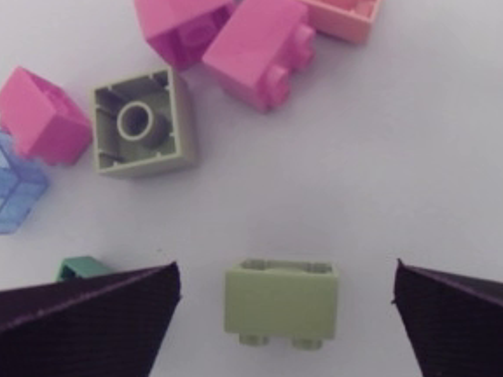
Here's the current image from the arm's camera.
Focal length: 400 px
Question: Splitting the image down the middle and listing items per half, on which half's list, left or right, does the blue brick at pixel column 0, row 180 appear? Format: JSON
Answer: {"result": "left"}

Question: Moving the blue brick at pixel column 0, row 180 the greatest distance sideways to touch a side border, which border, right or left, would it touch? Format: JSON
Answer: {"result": "right"}

